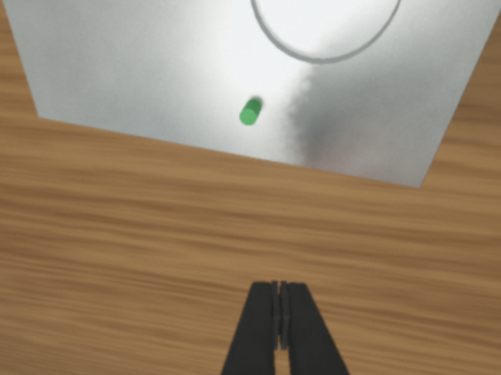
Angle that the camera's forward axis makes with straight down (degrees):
38 deg
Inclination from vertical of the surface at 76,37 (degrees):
90 deg
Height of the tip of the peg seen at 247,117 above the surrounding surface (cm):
1 cm
